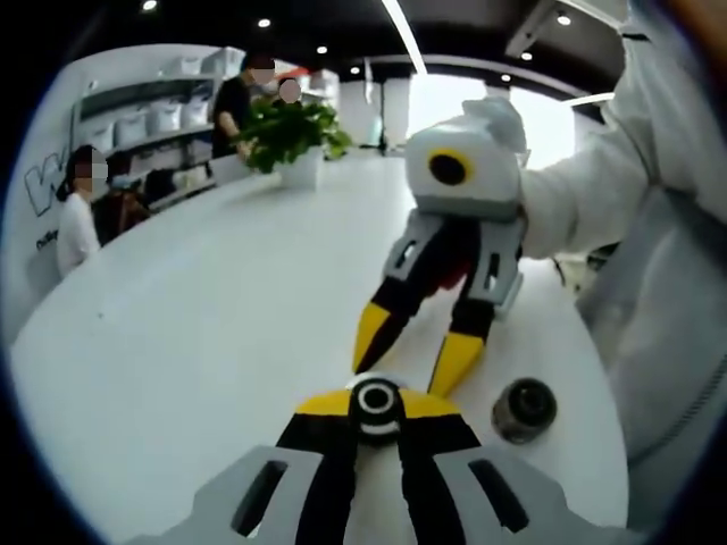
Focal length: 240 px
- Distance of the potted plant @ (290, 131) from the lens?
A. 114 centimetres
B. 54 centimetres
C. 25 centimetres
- B.
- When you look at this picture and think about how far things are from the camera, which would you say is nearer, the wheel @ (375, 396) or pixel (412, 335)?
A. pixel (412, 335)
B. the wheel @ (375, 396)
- B.
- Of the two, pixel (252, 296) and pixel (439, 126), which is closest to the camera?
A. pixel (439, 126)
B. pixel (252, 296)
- A.
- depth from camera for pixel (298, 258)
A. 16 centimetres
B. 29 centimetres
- B.
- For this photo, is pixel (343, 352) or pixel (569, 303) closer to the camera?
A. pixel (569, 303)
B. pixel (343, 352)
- B.
